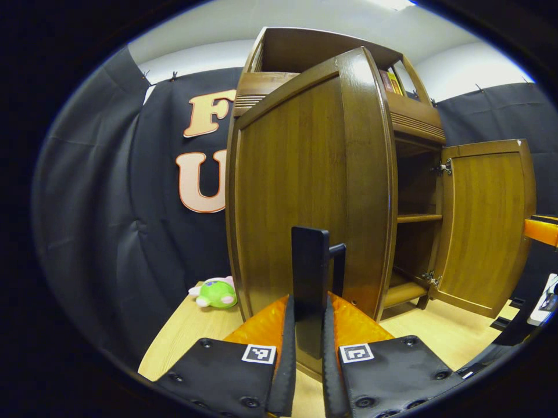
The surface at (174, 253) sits 29.1 cm from the camera.
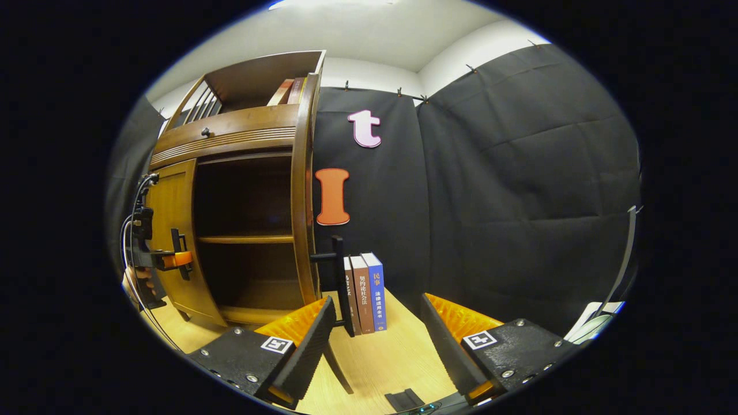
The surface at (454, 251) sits 89.2 cm from the camera.
